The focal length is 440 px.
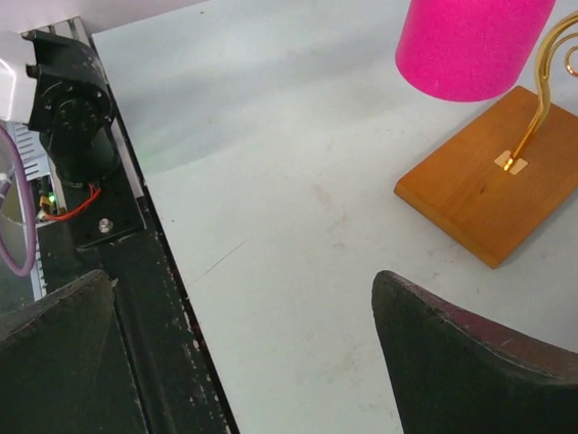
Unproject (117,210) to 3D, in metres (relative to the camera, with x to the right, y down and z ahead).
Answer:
(-0.177, -0.007, 0.437)

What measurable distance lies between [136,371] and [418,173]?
32.8 centimetres

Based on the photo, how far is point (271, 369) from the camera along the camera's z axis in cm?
36.6

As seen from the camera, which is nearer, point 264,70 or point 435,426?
point 435,426

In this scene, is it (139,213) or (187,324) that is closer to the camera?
(187,324)

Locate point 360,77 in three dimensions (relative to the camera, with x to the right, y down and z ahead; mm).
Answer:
(88, -175, 569)

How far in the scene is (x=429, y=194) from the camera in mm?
446

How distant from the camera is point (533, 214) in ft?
1.431

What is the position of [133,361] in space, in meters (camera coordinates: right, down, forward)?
(-0.133, 0.124, 0.360)

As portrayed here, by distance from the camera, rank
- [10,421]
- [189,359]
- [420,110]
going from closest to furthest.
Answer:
[10,421]
[189,359]
[420,110]

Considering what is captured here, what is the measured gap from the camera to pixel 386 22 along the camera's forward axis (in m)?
0.636

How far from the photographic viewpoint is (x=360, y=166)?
490mm

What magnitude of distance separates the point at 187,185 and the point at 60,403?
0.380 m

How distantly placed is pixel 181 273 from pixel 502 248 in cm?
29.4

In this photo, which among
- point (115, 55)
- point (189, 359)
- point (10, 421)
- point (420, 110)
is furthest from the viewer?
point (115, 55)

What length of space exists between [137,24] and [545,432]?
69.4cm

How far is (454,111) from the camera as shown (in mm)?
539

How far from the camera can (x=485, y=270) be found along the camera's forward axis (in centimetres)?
42.4

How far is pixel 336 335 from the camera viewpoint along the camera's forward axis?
38.5cm

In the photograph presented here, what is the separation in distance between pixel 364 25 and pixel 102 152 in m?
0.407

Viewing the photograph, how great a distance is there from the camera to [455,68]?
0.277m

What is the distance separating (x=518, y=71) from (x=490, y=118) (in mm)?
232

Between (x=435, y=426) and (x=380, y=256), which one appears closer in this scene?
(x=435, y=426)
